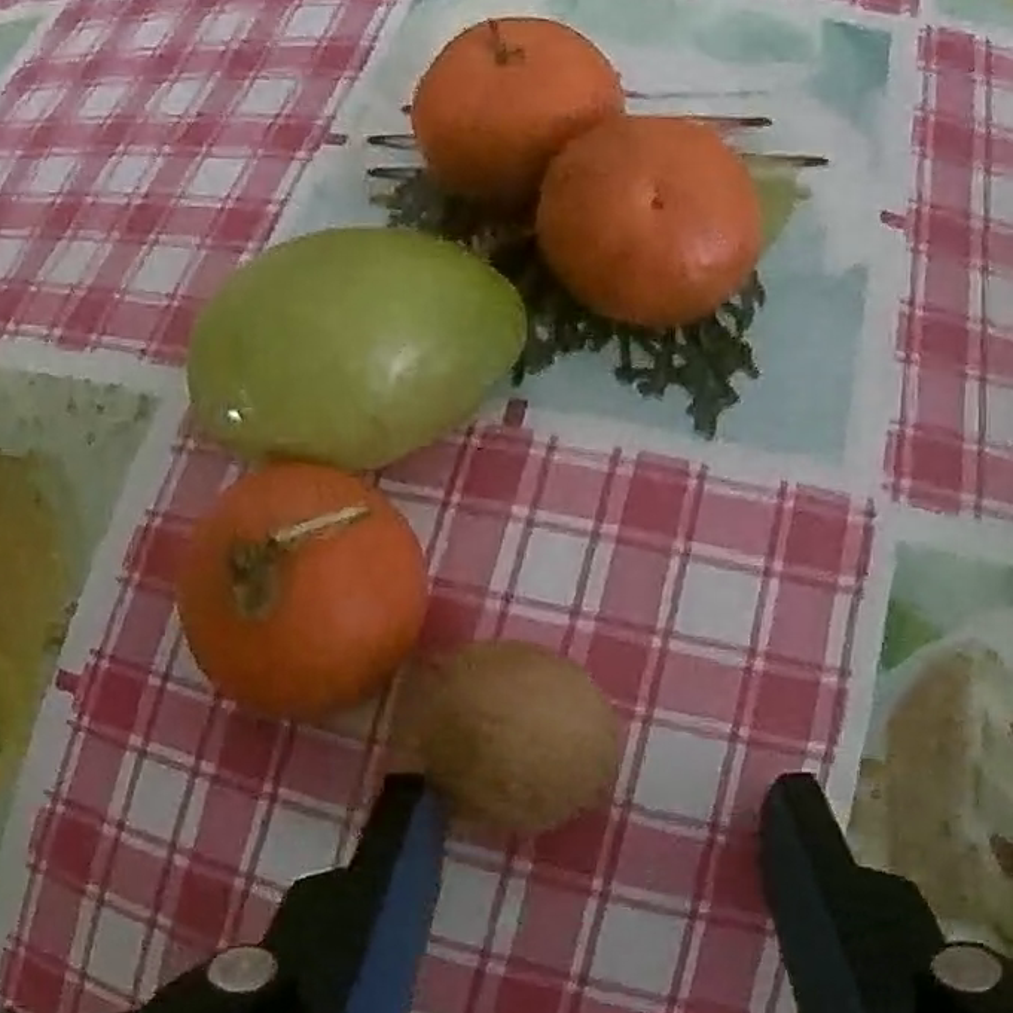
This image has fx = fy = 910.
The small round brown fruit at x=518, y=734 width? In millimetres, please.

25 millimetres.

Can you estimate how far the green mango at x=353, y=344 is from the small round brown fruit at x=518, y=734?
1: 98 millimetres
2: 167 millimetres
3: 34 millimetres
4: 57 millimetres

4: 57 millimetres

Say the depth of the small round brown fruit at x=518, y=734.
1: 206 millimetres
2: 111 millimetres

2: 111 millimetres

